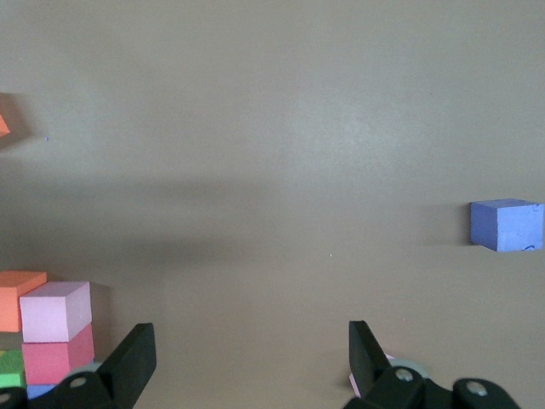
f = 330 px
Prompt: Can you measure the spot at pixel (149, 76) to the spot at pixel (76, 60)?
(A) 2.2 inches
(B) 1.3 inches
(C) 3.9 inches
Response: (C) 3.9 inches

Prompt: Determine whether the spot at pixel (49, 61) is positioned at a distance of less than 40 inches from the camera.
(A) Yes
(B) No
Response: (A) Yes

Prompt: the depth at the spot at pixel (17, 371)?
(A) 31.9 inches
(B) 17.5 inches
(C) 58.0 inches
(D) 9.6 inches
Response: (B) 17.5 inches

Prompt: If I'm looking through this camera, how far away is the spot at pixel (489, 373)?
(A) 20.2 inches
(B) 70.4 inches
(C) 37.7 inches
(D) 131.4 inches
Response: (A) 20.2 inches

Prompt: Where along the depth axis is the spot at pixel (76, 60), counting from the camera?
(A) 35.1 inches
(B) 8.6 inches
(C) 17.4 inches
Response: (C) 17.4 inches

Prompt: Estimate the distance between the camera and the spot at pixel (396, 350).
(A) 40.4 inches
(B) 19.9 inches
(C) 9.8 inches
Response: (B) 19.9 inches

